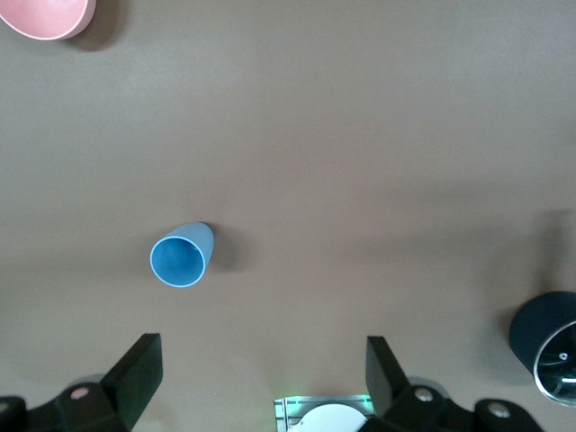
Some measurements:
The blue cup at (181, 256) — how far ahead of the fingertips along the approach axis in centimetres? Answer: Approx. 38.7 centimetres.
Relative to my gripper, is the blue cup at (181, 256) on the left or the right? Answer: Looks like left.
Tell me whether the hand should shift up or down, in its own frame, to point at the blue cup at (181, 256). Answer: Shift down.
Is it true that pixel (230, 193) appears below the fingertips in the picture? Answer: No.
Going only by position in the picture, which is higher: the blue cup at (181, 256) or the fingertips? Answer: The blue cup at (181, 256) is higher in the picture.
